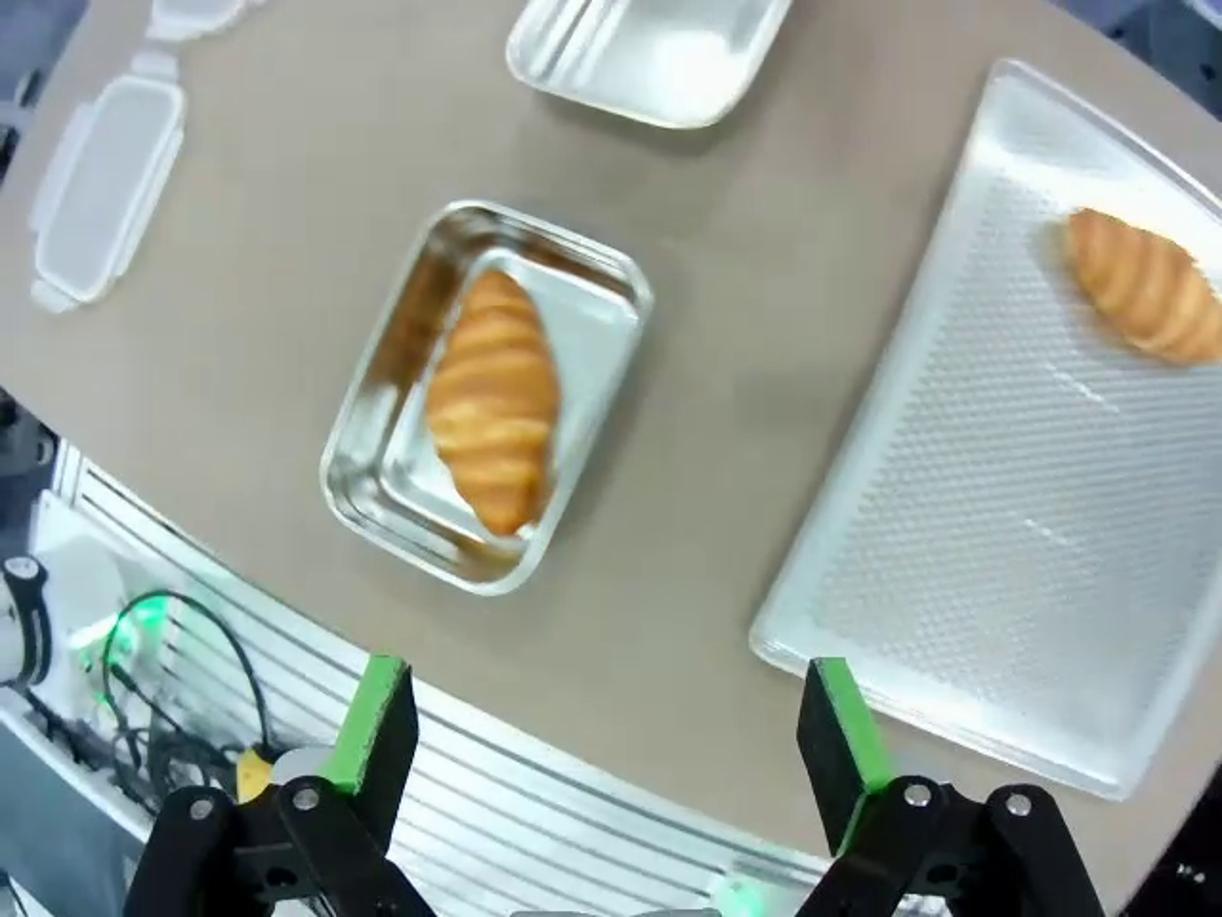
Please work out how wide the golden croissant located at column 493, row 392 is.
Approx. 7.0 centimetres.
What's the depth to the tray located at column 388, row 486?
Approx. 39.5 centimetres.
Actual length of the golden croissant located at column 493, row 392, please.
Approx. 12.9 centimetres.
